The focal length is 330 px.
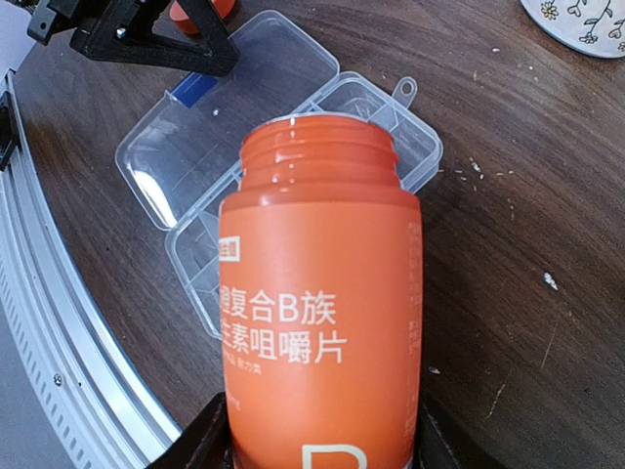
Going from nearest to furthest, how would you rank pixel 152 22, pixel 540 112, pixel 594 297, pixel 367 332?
1. pixel 367 332
2. pixel 594 297
3. pixel 540 112
4. pixel 152 22

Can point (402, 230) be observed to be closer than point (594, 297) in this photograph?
Yes

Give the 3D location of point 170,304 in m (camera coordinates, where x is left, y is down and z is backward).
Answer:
(0.082, 0.040, -0.169)

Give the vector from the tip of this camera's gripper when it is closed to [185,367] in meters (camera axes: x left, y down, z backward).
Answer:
(0.073, 0.018, -0.067)

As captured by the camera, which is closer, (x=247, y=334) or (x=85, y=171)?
(x=247, y=334)

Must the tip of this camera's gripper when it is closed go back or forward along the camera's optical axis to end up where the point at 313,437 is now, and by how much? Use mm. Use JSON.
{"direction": "back", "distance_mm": 35}

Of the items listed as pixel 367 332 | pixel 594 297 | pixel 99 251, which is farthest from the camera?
pixel 99 251

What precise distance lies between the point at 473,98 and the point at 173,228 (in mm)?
176

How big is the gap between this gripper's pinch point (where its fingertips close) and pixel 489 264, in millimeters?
91

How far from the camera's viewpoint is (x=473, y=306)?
0.128 m

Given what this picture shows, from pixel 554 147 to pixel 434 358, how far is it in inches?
4.53

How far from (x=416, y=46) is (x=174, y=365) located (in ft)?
0.728

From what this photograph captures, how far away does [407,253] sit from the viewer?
0.067m

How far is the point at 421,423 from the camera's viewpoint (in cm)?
7.1

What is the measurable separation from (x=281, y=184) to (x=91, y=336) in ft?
0.675

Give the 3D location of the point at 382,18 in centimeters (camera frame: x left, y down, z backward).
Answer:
(-3.9, -12.9, -16.9)

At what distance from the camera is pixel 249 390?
2.46 inches

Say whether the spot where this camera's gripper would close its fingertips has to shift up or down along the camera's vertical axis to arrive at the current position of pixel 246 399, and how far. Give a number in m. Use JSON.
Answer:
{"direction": "up", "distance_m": 0.019}

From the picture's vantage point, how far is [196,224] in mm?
171

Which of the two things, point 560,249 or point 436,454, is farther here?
point 560,249

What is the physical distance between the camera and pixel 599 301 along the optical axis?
11.0 cm

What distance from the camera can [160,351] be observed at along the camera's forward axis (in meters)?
0.165

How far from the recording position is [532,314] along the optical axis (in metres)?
0.119

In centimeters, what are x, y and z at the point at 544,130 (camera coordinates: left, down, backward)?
(-11.2, -5.0, -13.1)

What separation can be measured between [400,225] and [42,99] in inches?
17.58

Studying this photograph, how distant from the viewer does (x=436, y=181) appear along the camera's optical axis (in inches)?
5.62

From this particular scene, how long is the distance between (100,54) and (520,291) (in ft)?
0.726
